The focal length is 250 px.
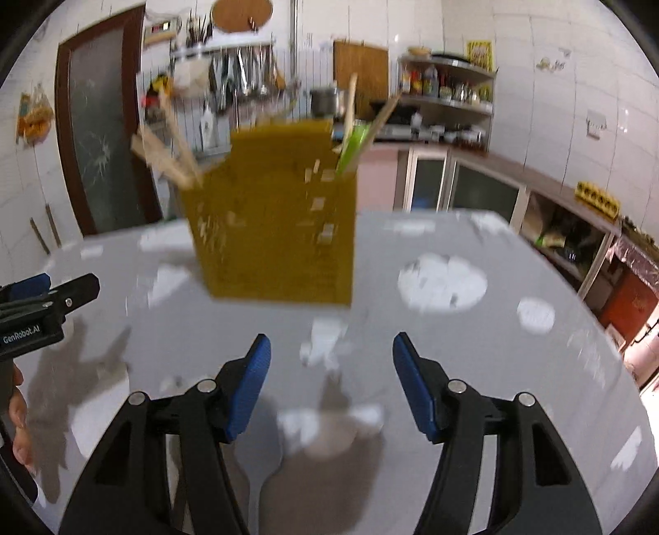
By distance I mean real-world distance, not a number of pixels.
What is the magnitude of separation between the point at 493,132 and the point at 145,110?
228.2cm

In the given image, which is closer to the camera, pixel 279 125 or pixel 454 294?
pixel 279 125

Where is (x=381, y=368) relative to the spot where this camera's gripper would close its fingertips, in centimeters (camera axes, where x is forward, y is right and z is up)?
(5.8, 3.9, -4.1)

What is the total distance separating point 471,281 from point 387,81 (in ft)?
5.85

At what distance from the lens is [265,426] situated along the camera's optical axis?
5.80 inches

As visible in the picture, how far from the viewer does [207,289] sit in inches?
10.37

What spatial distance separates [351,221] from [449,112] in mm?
2110

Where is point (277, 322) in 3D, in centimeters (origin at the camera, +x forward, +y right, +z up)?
(22.8, -4.9, -4.8)

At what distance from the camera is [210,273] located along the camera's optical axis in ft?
0.77

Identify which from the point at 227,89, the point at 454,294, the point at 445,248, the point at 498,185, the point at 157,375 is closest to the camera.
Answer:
the point at 157,375

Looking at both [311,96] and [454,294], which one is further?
[311,96]

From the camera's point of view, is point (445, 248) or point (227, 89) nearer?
point (445, 248)

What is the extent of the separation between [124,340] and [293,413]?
0.20 meters

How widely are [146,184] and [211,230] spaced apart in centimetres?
146.8

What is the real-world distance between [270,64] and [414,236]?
1.40 metres

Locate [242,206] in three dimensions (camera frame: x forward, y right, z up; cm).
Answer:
(19.0, -7.0, 5.1)

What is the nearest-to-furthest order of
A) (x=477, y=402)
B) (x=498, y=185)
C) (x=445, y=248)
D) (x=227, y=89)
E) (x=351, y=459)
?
(x=477, y=402)
(x=351, y=459)
(x=445, y=248)
(x=227, y=89)
(x=498, y=185)

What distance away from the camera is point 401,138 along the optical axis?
118.6 cm

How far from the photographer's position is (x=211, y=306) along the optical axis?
9.54 inches

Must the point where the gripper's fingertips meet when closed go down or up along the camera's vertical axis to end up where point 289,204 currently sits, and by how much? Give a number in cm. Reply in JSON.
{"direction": "up", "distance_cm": 8.6}

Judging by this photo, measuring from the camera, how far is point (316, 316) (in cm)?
23.4

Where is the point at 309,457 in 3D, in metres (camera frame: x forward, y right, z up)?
(0.131, -0.013, -0.121)

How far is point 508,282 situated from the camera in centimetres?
26.6

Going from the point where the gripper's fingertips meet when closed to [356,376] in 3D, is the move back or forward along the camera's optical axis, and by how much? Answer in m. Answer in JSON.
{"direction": "forward", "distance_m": 0.053}

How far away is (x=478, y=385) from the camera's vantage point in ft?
0.54

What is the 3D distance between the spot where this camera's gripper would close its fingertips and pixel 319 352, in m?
0.08

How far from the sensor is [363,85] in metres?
1.37
